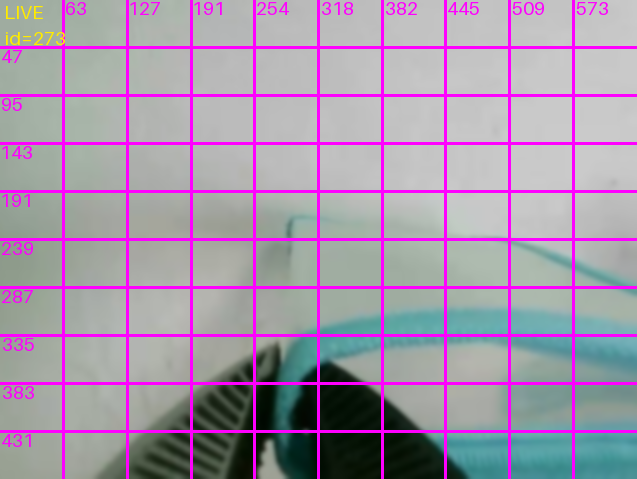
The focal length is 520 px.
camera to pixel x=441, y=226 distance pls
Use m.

0.311

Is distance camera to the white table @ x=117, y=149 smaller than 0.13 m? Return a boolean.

false

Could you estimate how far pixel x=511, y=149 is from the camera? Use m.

0.318

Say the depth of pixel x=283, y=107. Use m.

0.301

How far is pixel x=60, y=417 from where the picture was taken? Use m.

0.279

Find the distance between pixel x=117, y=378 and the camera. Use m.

0.283

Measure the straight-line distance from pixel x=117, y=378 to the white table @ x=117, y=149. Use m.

0.127

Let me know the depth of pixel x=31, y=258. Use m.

0.280

